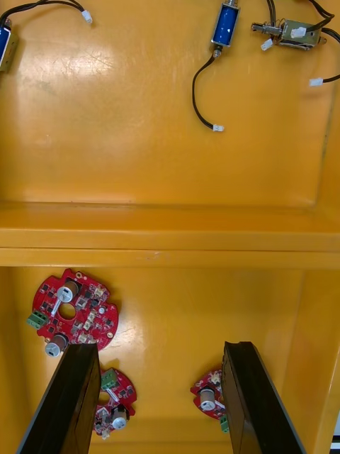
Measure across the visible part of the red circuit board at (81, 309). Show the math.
Actual size ≈ 9.0 cm
Endpoints: (33, 301), (117, 315)
Size in the image = √((117 − 33)² + (315 − 301)²) = 85 px
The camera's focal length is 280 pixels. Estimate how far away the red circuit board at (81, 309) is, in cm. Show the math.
Distance from the camera = focal length × actual size ÷ size in the image = 280 × 9.0 ÷ 85 = 29.6 cm
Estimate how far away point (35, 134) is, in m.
0.244
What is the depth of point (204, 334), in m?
0.304
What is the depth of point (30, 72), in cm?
23.0
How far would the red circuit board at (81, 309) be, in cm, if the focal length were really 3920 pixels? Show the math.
Distance from the camera = focal length × actual size ÷ size in the image = 3920 × 9.0 ÷ 85 = 415.1 cm
